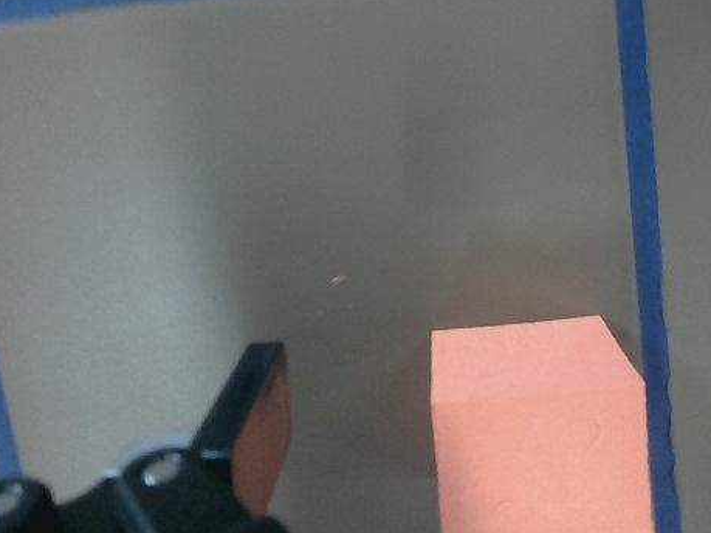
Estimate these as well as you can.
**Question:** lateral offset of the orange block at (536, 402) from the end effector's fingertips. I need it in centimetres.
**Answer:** 1.2 centimetres right, approximately.

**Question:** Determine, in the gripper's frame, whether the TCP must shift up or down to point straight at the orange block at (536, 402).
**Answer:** Go down.

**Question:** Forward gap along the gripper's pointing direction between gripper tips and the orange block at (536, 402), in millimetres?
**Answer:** 38 millimetres forward.

